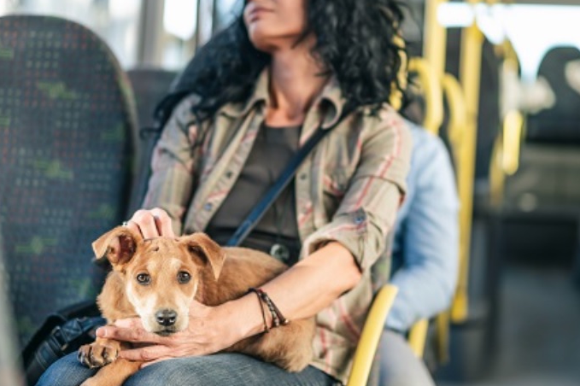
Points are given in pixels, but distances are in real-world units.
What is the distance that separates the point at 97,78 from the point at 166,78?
0.52 meters

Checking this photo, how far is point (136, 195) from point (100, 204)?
6 centimetres

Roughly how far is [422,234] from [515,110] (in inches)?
241

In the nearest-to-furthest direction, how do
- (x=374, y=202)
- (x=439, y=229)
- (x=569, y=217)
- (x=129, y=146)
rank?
(x=374, y=202), (x=129, y=146), (x=439, y=229), (x=569, y=217)

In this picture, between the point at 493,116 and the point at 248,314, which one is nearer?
the point at 248,314

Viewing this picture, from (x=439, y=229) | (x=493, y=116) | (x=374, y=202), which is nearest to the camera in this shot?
(x=374, y=202)

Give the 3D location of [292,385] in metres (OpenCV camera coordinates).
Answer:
(0.00, 0.27, 1.50)

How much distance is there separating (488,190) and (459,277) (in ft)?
2.39

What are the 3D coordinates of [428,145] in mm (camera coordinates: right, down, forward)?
(324, -111, 2487)

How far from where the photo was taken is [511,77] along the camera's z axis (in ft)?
27.0

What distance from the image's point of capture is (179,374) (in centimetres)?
135

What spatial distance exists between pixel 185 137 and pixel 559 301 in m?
4.87

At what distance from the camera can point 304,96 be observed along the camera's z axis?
1.77 meters

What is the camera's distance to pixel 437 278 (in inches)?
91.2

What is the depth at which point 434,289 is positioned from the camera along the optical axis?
228 cm

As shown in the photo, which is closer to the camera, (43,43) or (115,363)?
(115,363)

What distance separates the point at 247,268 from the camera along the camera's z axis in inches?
58.6

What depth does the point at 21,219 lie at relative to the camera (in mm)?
1862

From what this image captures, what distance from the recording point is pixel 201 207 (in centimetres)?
167

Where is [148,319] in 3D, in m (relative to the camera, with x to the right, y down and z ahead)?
(-0.16, 0.15, 1.23)

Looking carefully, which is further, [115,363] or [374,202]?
[374,202]

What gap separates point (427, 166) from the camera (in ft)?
8.03

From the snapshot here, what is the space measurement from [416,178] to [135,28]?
6.19 ft
